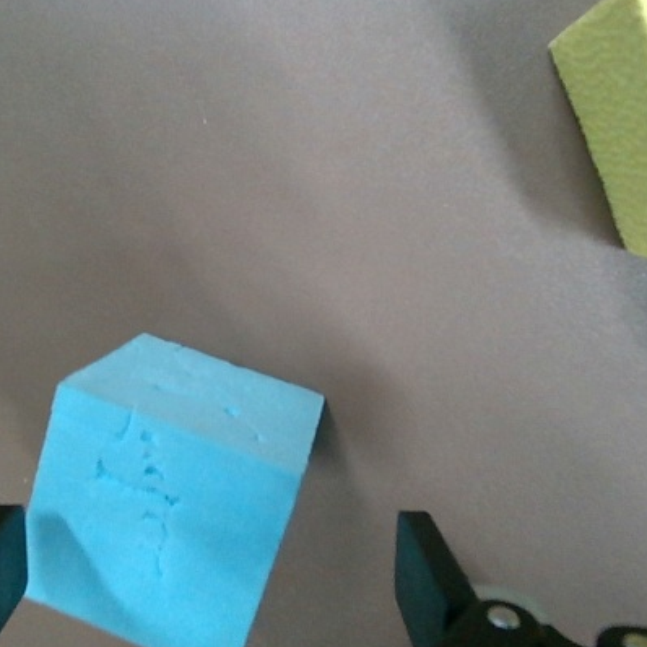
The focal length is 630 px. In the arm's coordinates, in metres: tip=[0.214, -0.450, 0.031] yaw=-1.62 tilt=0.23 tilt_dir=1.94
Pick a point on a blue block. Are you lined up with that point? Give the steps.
Blue block: pixel (174, 501)
Spot straight below the gripper: (212, 542)
Gap right in the image ≈ -0.004 m
Gap up in the image ≈ 0.019 m
Image right, in the arm's axes = (cos(yaw), sin(yaw)) = (cos(-1.62), sin(-1.62)) = (-0.049, -0.999)
Image up, in the arm's axes = (-sin(yaw), cos(yaw)) = (0.999, -0.049)
Move = gap right × image right + gap up × image up = -0.004 × (-0.049, -0.999) + 0.019 × (0.999, -0.049) = (0.019, 0.003) m
New position = tip + move = (0.214, -0.450) + (0.019, 0.003) = (0.233, -0.447) m
Length of the move = √(0.019² + 0.003²) = 0.019 m
Lined up (within 0.02 m)? 0.019 < 0.02, so yes
